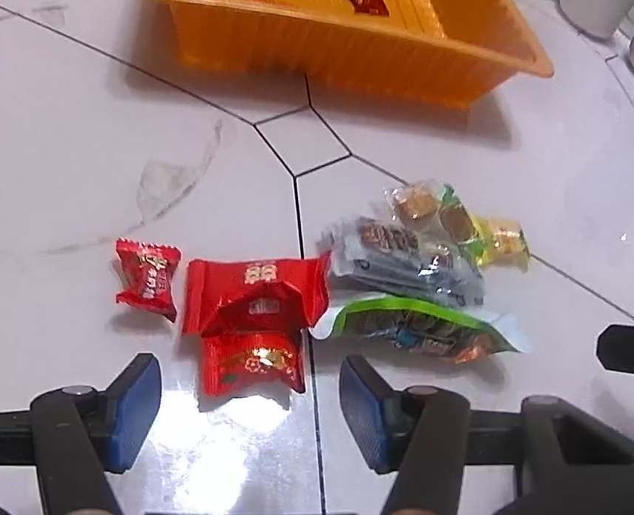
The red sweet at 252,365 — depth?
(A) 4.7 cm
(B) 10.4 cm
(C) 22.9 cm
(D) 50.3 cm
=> C
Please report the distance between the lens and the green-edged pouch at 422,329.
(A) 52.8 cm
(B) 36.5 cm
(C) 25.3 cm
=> C
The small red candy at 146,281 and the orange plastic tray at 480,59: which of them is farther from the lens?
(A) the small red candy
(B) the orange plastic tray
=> B
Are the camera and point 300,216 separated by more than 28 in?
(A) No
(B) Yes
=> A
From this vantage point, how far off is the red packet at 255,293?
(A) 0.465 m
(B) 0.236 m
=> B
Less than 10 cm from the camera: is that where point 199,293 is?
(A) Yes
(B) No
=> B
